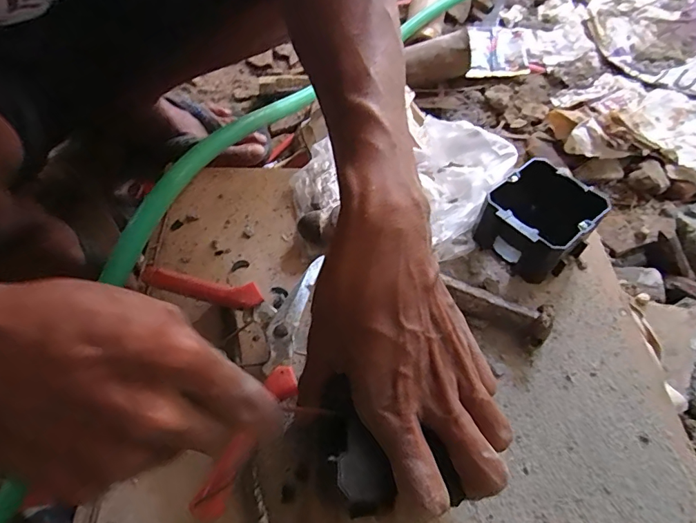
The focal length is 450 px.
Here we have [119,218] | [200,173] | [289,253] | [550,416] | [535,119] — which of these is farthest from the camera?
[535,119]

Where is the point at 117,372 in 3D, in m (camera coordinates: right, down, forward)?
(-0.085, 0.041, 0.159)

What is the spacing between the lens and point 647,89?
2.227 feet

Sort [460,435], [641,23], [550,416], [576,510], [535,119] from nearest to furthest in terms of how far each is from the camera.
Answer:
[460,435]
[576,510]
[550,416]
[535,119]
[641,23]

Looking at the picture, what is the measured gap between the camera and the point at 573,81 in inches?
27.23

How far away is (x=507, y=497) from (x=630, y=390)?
11.0cm

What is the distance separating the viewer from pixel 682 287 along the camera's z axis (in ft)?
1.638

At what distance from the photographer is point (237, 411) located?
19.2cm

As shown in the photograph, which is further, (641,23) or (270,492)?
(641,23)

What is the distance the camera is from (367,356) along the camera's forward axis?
0.676ft

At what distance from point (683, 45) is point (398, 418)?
0.818m

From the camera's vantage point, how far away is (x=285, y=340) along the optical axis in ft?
0.932

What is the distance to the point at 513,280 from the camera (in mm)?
343

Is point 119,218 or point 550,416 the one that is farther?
point 119,218

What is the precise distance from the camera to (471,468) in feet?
0.682

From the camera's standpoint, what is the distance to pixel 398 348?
208mm

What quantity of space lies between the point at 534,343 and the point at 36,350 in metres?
0.271

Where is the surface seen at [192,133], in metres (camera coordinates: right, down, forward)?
(-0.195, -0.158, 0.554)

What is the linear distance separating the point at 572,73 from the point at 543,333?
1.852ft

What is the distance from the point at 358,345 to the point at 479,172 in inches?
9.03

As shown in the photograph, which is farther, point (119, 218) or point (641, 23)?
point (641, 23)

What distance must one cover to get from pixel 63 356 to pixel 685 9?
1004mm

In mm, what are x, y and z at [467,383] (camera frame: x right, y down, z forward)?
(60, 62, 226)
